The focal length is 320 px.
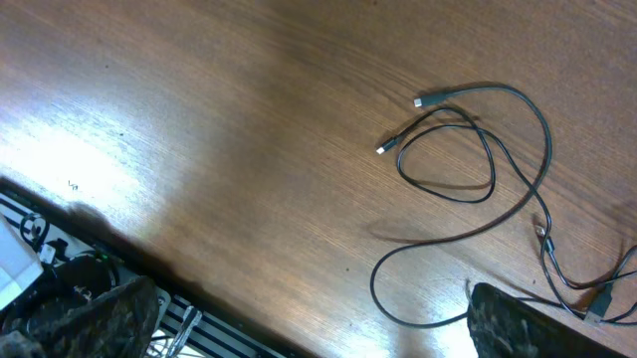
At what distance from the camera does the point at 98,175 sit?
1.354ft

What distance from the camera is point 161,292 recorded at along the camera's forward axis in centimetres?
39.9

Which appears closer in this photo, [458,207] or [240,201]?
[458,207]

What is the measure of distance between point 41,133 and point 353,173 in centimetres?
40.4

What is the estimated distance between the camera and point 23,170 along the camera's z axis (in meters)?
0.43

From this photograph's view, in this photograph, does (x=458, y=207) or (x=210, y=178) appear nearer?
(x=458, y=207)

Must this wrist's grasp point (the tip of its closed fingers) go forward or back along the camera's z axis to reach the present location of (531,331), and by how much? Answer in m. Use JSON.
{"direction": "back", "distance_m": 0.027}

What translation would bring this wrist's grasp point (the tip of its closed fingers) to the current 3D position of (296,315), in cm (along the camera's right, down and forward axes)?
(-2.5, 13.9, 31.3)

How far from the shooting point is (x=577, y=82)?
326 millimetres

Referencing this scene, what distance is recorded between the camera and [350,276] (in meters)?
0.39

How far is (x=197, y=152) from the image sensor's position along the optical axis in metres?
0.39

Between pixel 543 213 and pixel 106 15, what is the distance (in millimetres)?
549

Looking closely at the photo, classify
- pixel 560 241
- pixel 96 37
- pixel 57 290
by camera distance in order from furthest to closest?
pixel 96 37 → pixel 560 241 → pixel 57 290

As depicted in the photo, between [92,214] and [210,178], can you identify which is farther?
[92,214]

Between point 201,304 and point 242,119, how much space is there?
24.2 centimetres

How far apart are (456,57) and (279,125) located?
20.4 cm

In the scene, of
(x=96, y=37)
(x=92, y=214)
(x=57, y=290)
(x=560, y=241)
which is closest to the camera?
(x=57, y=290)

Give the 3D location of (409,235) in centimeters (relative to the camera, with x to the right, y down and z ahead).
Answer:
(10.8, 6.6, 37.3)

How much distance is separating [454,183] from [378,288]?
0.15 m

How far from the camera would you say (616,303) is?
0.35 meters

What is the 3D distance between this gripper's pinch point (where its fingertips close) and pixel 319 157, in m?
0.28

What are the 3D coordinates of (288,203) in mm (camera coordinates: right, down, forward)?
(-33, 30, 386)

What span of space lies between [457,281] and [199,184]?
329 mm

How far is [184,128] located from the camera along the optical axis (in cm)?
38.8

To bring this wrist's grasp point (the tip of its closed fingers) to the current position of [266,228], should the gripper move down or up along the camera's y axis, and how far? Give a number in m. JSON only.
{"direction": "down", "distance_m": 0.026}

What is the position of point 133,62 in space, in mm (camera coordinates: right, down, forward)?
(-217, -139, 383)

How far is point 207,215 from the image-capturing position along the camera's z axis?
40.2 centimetres
